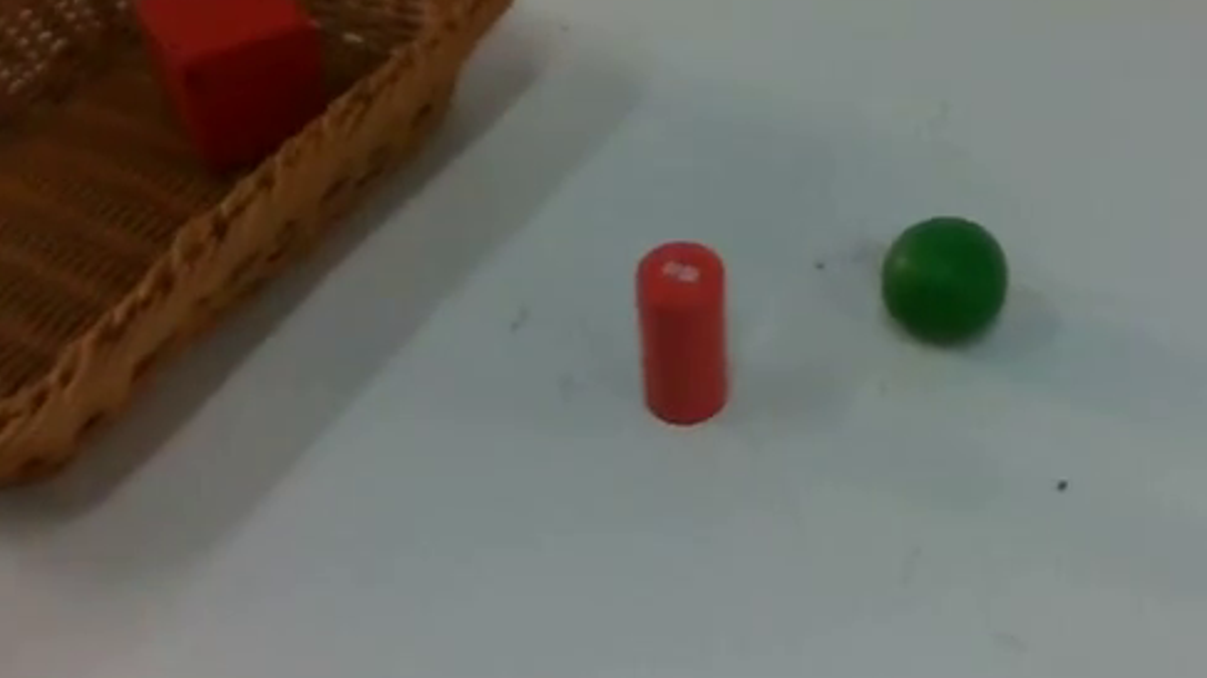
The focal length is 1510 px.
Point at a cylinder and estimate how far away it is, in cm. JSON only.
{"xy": [684, 336], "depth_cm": 47.8}
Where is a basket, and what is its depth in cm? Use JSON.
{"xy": [348, 113], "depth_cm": 52.9}
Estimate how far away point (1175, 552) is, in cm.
47.6
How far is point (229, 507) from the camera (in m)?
0.49
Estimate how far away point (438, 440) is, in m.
0.51
